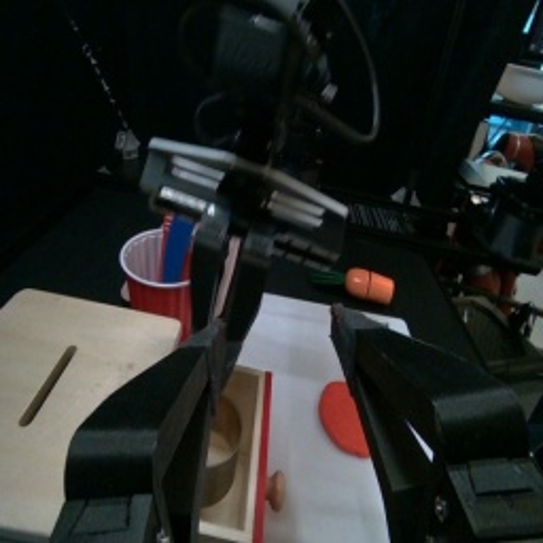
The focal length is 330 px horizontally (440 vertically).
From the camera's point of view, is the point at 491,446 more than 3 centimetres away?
Yep
